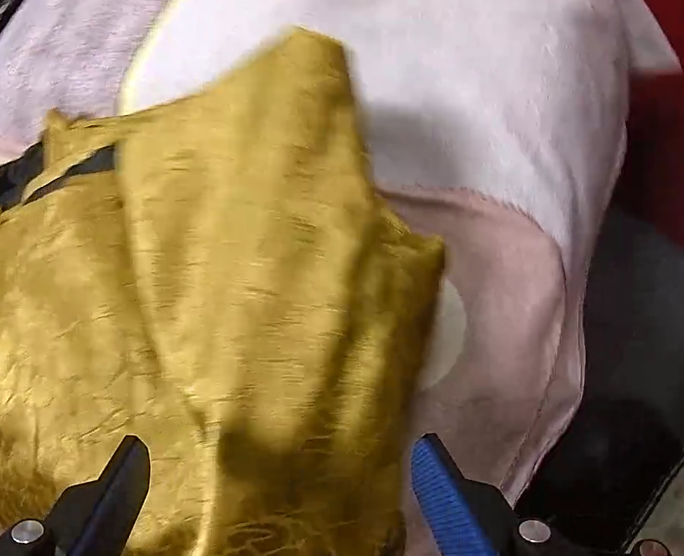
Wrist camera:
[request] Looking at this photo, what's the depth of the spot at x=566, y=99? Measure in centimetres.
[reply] 16.2 cm
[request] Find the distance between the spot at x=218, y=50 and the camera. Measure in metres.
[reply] 0.219 m
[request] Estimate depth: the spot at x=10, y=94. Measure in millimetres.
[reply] 350 mm
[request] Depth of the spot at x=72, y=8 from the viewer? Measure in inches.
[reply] 13.5 in
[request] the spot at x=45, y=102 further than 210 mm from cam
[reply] yes
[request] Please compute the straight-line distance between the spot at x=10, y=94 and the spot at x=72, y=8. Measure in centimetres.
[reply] 11.2 cm
